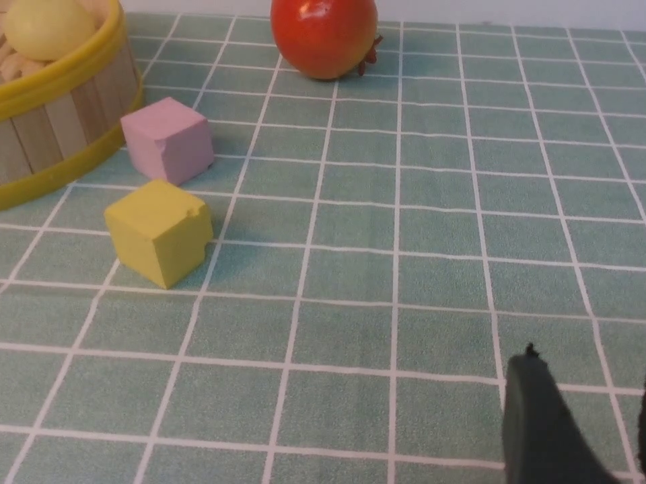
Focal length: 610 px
Query: Between pixel (192, 181) and the basket at (13, 128), how far is it in centimeters?
Result: 9.8 cm.
Query: How far into the scene is the basket at (13, 128), counting from the camera in centimeters?
Result: 33.4 cm.
Query: need distance pixel (88, 362) to pixel (114, 210)
I need it in centimeters.
Result: 7.4 cm.
Query: What distance separates pixel (114, 210) from the camera in centimeters?
Result: 30.3 cm.
Query: the camera and pixel (192, 181) less than 20 cm apart?
Result: No.
Query: If you measured straight from pixel (348, 154) to pixel (101, 225) with a ruler, what would you get in centimeters?
Result: 15.7 cm.
Query: Is pixel (88, 362) or is pixel (101, 225) the farther one from the camera?
Result: Pixel (101, 225).
